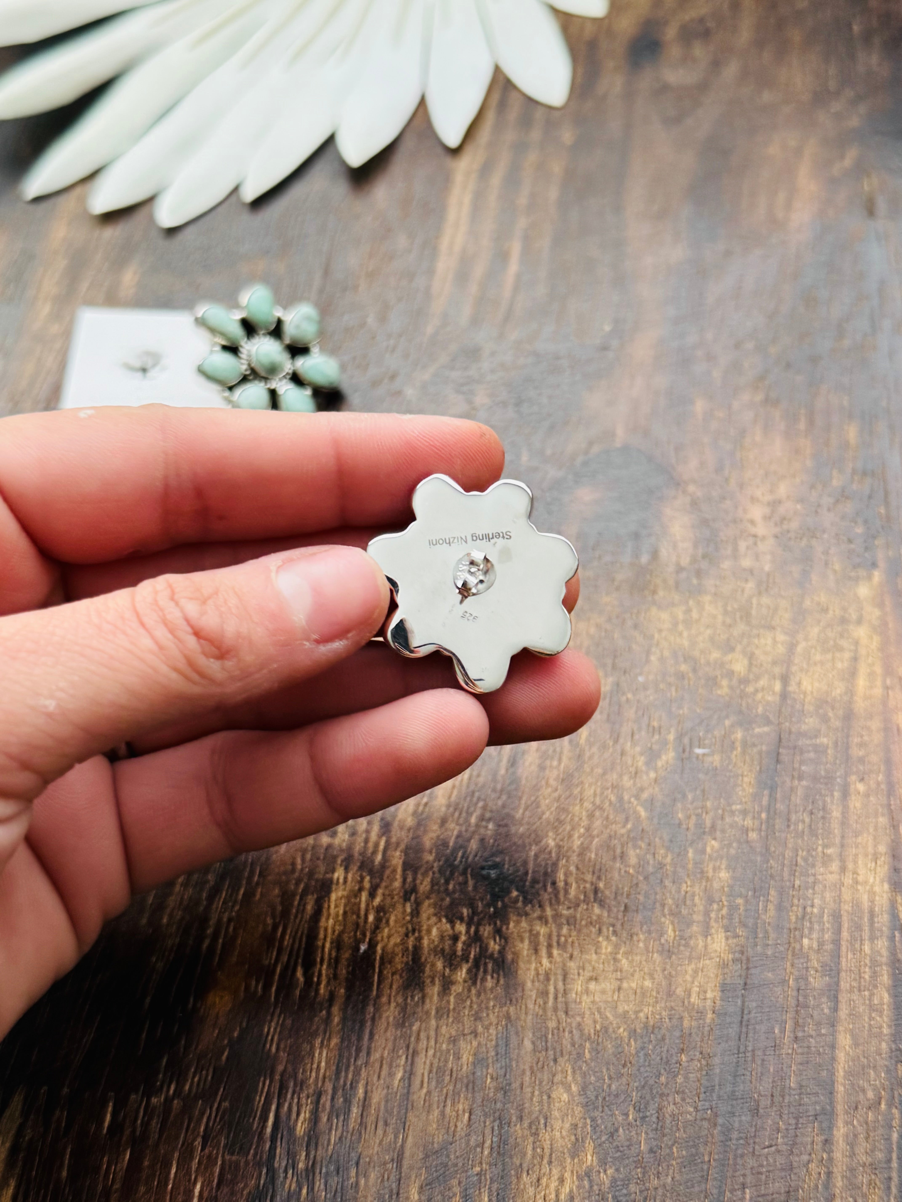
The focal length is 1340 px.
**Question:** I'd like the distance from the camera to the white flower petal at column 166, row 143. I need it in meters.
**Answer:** Approximately 0.243 meters.

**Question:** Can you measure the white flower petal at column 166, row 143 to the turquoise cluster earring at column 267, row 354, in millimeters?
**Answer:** Approximately 54 millimeters.

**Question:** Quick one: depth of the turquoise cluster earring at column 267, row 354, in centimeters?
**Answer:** Approximately 21.9 centimeters.

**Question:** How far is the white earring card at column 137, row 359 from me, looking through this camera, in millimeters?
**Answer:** Approximately 228 millimeters.

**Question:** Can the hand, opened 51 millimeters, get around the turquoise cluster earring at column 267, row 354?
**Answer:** Yes.

